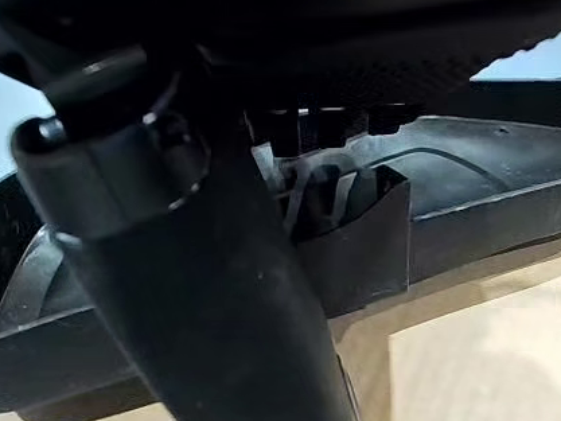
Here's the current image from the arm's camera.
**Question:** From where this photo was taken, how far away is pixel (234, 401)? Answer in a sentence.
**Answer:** I'd estimate 72 millimetres.

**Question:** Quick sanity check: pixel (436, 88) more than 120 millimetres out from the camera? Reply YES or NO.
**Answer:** NO.

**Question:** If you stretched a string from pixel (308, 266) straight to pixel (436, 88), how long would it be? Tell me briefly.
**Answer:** roughly 67 millimetres

